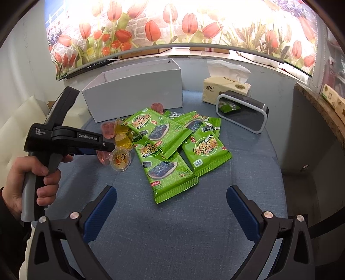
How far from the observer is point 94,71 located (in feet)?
1.853

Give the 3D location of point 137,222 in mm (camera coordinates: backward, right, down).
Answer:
(-180, -51, 116)

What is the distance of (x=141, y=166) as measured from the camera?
252mm

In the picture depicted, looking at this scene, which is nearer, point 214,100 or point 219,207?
point 219,207

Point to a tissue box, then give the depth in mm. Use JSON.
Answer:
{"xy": [226, 88], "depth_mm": 317}

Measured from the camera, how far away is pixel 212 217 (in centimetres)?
17.6

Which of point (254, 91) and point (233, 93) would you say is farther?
point (254, 91)

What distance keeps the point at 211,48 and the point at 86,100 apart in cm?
63.4

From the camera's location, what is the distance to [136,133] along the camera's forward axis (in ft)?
0.951

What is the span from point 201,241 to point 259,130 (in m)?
0.274

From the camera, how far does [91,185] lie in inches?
8.97

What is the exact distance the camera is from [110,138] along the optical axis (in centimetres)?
31.5

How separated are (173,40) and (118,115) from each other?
0.350 metres

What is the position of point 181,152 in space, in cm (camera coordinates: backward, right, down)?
(-26.3, 2.2, 0.7)

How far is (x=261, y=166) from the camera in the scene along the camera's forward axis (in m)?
0.222

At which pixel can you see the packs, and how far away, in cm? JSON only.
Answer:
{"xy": [164, 148], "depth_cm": 24.2}

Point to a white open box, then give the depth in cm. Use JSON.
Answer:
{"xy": [133, 91], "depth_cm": 32.6}

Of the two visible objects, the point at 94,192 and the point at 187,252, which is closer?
the point at 187,252

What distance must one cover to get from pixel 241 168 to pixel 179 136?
138 mm

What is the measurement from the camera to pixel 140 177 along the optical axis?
0.773ft
